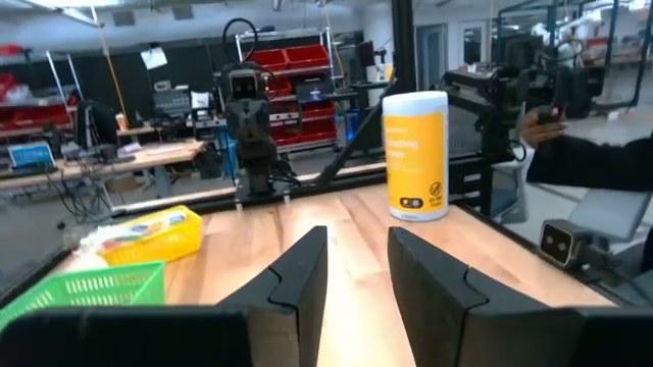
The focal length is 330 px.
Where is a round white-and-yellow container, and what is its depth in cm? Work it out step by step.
Position in the image: (415, 111)
Edges: (414, 92), (420, 221)
Span in pixels = √((420 − 414)² + (221 − 92)²) = 129 px
Physical span ≈ 21.2 cm
Distance = focal length × physical span ÷ span in pixels = 330 × 21.2 ÷ 129 = 54.2 cm
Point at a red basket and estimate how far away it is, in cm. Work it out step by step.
Position in the image: (307, 56)
Edges: (288, 58), (327, 54)
Span in pixels = √((327 − 288)² + (58 − 54)²) = 39 px
Physical span ≈ 49.8 cm
Distance = focal length × physical span ÷ span in pixels = 330 × 49.8 ÷ 39 = 421.4 cm
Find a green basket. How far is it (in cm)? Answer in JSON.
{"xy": [118, 285], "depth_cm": 42.6}
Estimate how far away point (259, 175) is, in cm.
74.2
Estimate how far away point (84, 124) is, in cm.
294.8
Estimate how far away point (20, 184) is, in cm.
182.7
